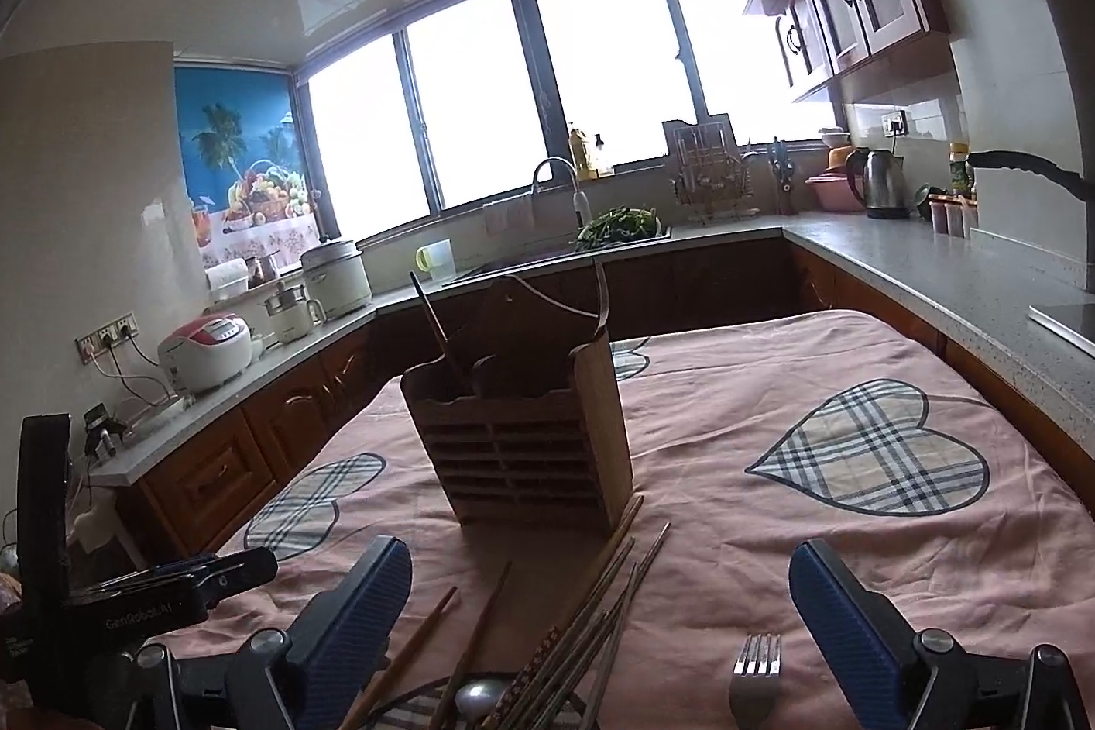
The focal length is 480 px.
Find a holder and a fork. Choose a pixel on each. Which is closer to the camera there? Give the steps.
Holder: at (526, 447), depth ≈ 32.6 cm
Fork: at (750, 695), depth ≈ 18.5 cm
Compare the depths: 18.5 < 32.6
Answer: fork
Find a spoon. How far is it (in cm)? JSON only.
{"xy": [479, 699], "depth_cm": 21.9}
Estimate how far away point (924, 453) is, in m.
0.31
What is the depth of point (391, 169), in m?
2.09
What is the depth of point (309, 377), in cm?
126.6
